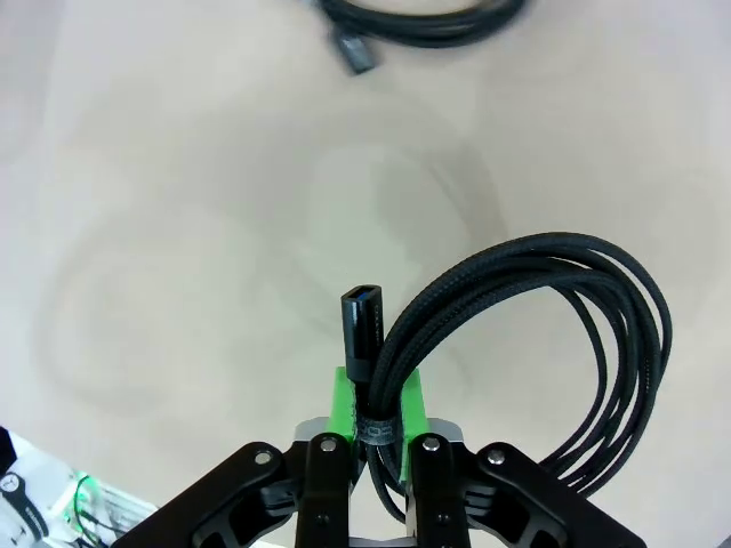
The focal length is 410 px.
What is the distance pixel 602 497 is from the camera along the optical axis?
0.279m

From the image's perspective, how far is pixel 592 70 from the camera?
197mm

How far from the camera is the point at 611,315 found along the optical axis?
5.58 inches

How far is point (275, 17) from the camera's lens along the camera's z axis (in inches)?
8.20

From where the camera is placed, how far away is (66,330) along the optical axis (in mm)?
288

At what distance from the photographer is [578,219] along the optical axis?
223 mm

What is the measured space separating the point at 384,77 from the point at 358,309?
151 millimetres

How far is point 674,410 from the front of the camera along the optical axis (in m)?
0.251

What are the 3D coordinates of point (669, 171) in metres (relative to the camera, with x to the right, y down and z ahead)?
(0.193, -0.070, 0.207)

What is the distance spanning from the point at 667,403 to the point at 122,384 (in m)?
0.437

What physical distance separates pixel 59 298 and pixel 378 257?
0.269 meters

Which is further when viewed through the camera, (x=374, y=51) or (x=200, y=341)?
(x=200, y=341)

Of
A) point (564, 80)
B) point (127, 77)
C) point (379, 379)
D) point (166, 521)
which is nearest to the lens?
point (166, 521)

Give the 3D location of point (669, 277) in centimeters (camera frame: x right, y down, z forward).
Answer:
(20.3, -0.3, 22.5)

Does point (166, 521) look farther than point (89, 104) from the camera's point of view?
No

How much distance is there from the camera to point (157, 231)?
25.3 cm

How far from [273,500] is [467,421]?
0.667 ft
